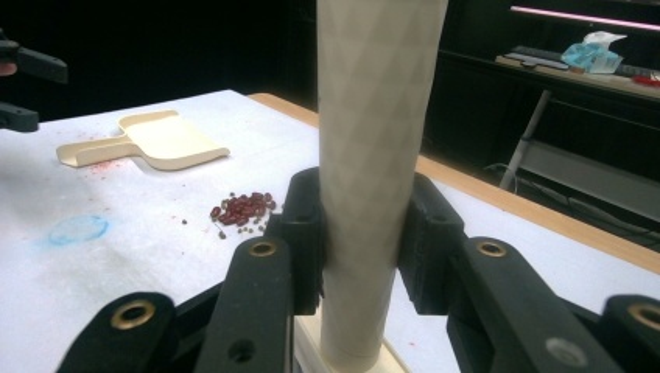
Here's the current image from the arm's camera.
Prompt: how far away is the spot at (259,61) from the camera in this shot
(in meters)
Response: 1.427 m.

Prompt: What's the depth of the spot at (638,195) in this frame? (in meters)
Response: 1.334 m.

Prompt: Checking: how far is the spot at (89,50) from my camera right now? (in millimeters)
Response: 894 mm.

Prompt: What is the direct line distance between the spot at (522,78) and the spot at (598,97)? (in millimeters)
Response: 198 mm.

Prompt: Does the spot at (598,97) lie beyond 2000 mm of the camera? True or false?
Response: False.

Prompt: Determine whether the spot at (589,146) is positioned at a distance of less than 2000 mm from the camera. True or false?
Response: True.

